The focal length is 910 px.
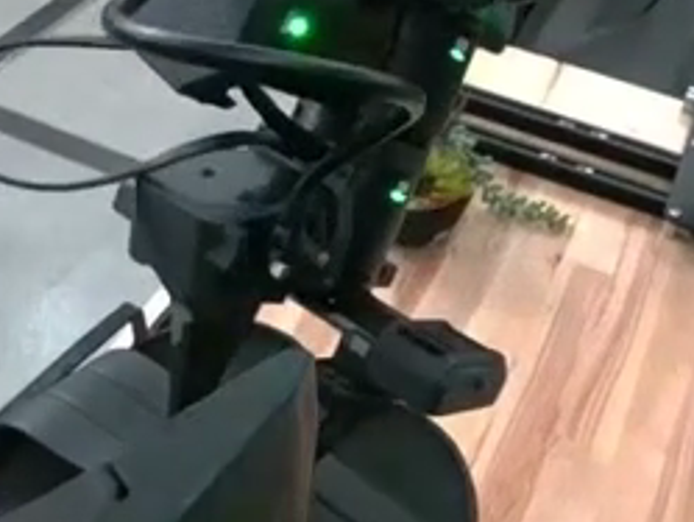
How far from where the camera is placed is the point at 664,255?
0.769 metres

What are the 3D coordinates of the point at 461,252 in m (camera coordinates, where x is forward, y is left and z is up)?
(0.766, -0.099, 0.007)

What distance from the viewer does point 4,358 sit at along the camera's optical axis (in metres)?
1.746

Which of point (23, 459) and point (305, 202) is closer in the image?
point (305, 202)

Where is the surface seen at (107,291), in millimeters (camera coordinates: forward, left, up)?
(1854, 466, -60)

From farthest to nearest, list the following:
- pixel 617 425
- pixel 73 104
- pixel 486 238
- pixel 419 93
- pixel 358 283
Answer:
pixel 73 104 → pixel 486 238 → pixel 617 425 → pixel 358 283 → pixel 419 93

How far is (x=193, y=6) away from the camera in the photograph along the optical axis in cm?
31.4

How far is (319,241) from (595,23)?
2191 mm

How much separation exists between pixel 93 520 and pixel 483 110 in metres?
0.848

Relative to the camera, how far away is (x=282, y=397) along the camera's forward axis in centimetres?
9.2

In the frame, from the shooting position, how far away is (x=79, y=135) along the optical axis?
7.180ft

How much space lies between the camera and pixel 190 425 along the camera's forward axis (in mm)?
86

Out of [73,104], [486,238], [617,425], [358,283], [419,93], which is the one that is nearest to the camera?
[419,93]

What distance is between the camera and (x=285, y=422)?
0.297 ft

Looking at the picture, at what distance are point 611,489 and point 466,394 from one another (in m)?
0.277

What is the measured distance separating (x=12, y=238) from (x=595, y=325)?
152.7 cm

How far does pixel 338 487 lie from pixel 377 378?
0.159ft

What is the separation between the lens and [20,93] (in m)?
2.292

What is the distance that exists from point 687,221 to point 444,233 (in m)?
0.221

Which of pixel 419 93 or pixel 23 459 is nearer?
pixel 419 93

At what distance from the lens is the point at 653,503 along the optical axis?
0.607 meters

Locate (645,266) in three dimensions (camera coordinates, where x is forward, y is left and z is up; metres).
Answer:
(0.758, -0.259, -0.005)

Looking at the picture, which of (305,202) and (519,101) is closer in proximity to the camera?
(305,202)
